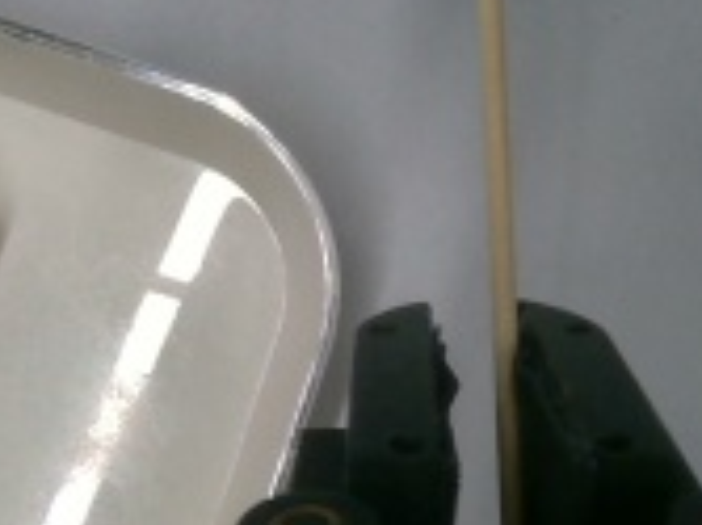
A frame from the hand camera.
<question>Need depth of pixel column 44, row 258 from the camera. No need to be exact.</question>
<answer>15 cm</answer>
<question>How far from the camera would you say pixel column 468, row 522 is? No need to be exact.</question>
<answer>15 cm</answer>
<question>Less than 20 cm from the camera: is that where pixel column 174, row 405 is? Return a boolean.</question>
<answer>True</answer>
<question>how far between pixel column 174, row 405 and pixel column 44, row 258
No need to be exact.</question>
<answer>3 cm</answer>
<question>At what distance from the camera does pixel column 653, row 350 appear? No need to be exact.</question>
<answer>15 cm</answer>
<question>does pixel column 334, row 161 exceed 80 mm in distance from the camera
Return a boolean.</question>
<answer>True</answer>
